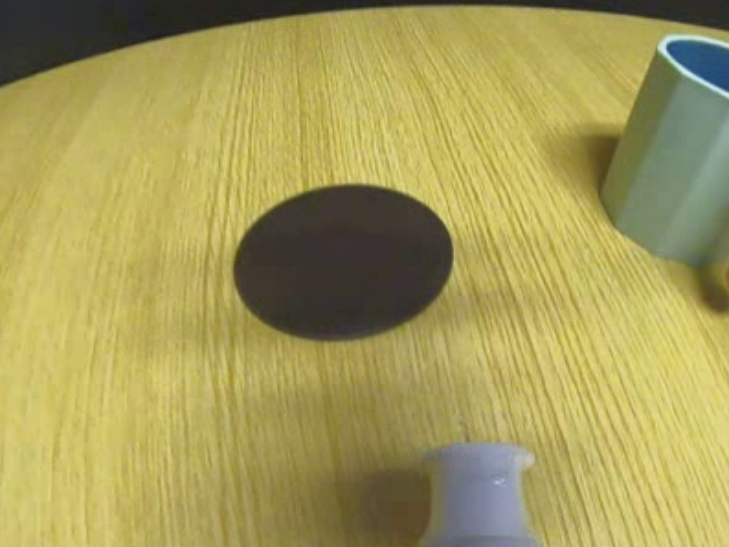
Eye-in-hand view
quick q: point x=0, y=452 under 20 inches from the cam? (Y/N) Y
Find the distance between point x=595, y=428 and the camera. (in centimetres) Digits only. 19.7
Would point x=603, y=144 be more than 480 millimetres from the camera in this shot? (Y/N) N
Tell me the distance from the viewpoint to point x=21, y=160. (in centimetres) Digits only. 37.3
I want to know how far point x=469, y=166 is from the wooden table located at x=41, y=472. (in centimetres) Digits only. 26.3
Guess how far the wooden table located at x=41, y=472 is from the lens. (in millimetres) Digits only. 205
